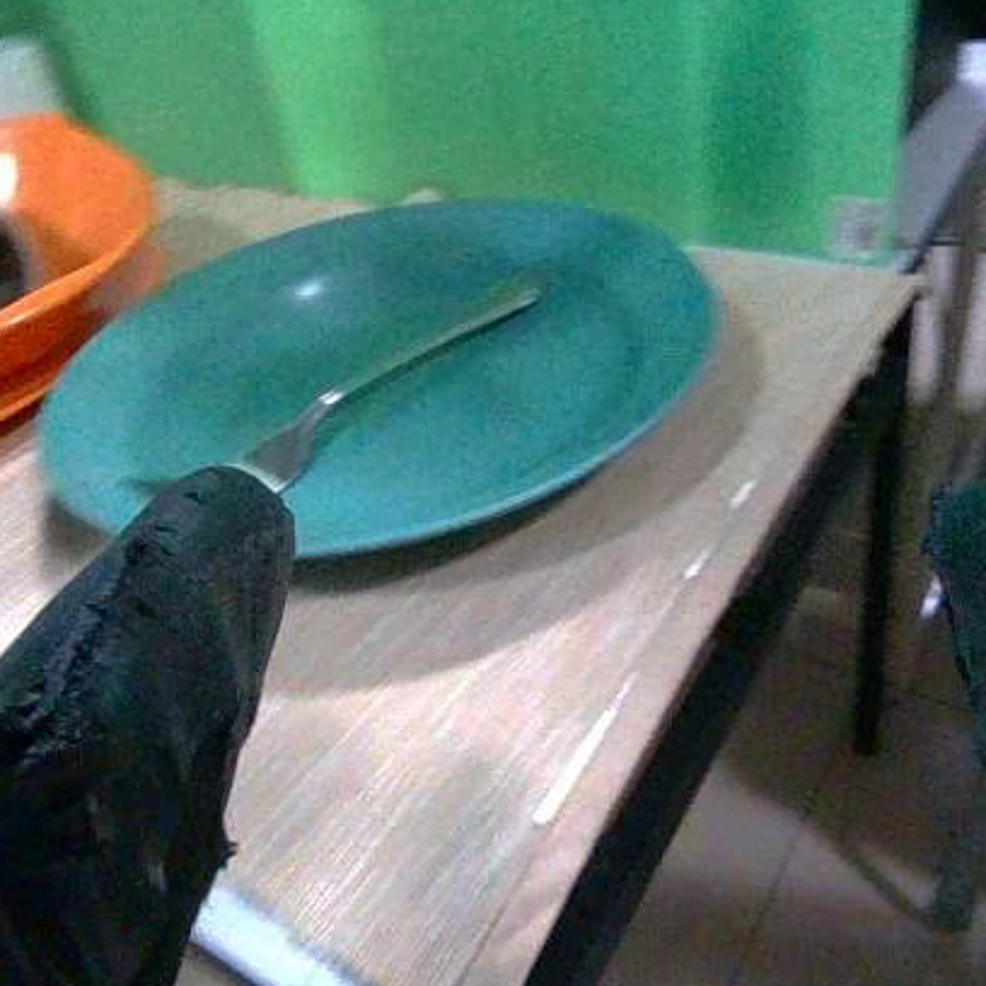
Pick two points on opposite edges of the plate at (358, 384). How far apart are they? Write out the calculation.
Physical size ≈ 22.2 cm
Edge pixels: (42, 446), (716, 315)
Size in the image = √((716 - 42)² + (446 - 315)²) = 687 px
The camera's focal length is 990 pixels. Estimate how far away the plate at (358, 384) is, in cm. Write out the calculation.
Depth = focal length × physical size / size in the image = 990 × 22.2 / 687 = 32.0 cm
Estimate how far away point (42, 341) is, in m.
0.395
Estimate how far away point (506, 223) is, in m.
0.397
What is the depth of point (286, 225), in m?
0.537
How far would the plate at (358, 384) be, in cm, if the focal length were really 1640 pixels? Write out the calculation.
Depth = focal length × physical size / size in the image = 1640 × 22.2 / 687 = 53.0 cm
